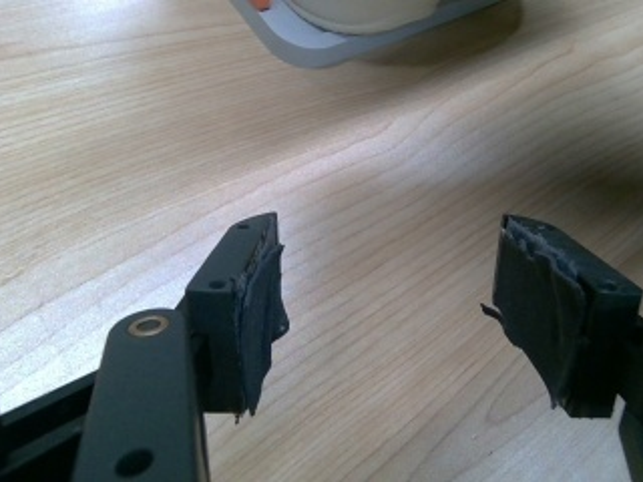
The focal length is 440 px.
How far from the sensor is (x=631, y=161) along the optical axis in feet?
0.791

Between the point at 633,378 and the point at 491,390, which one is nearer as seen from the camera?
the point at 633,378

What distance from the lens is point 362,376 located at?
0.159 meters

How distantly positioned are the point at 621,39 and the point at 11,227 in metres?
0.370

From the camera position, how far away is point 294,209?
0.180 meters

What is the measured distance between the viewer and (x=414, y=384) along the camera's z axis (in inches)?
6.36

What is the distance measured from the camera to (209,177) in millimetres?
177

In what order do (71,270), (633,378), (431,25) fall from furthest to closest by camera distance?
(431,25) → (71,270) → (633,378)

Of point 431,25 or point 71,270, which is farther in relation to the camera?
point 431,25

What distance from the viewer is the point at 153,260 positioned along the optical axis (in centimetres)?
15.9

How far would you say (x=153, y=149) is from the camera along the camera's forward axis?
17.7 cm

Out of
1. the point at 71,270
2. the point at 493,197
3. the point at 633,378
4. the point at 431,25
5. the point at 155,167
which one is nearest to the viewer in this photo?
the point at 633,378

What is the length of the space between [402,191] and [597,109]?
0.153 meters

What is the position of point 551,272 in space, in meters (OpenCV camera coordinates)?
(0.044, 0.006, 0.081)

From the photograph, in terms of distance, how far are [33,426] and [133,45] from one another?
0.179 m

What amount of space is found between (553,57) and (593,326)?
0.252m

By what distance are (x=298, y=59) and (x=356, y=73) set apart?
3.1 cm

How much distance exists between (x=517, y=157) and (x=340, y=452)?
0.167m

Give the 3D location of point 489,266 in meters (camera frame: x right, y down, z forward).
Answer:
(0.075, 0.011, 0.190)

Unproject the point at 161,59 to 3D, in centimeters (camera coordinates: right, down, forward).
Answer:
(-7.0, -8.0, 19.5)

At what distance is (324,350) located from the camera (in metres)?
0.159

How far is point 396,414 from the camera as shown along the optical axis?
15.6 cm

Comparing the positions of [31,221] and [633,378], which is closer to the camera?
[633,378]
